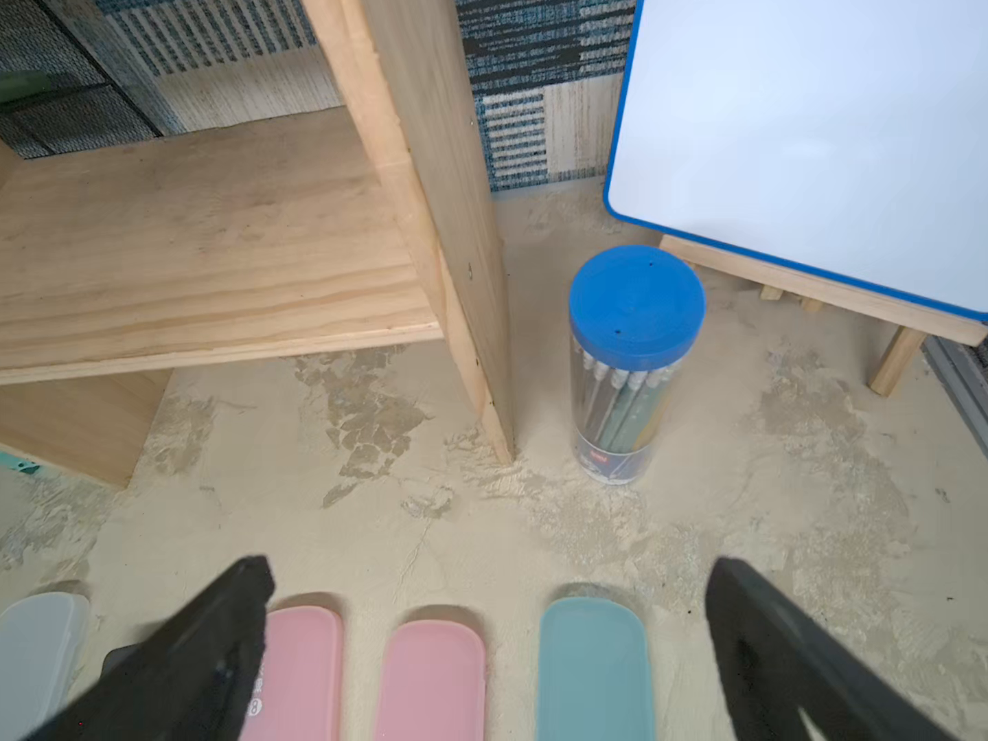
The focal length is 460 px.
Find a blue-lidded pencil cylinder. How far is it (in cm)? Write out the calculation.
Pixel: (635, 292)
Edge pixels: (570, 341), (672, 382)
Size in the image = √((672 − 570)² + (382 − 341)²) = 110 px
Actual size ≈ 5.7 cm
Depth = focal length × actual size ÷ size in the image = 460 × 5.7 ÷ 110 = 23.8 cm
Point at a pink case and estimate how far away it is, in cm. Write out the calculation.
Pixel: (434, 670)
Edge pixels: (382, 680), (484, 680)
Size in the image = 484 − 382 = 102 px
Actual size ≈ 7.6 cm
Depth = focal length × actual size ÷ size in the image = 460 × 7.6 ÷ 102 = 34.3 cm
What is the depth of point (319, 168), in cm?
32.9
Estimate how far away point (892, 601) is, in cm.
32.2
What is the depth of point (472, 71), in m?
0.517
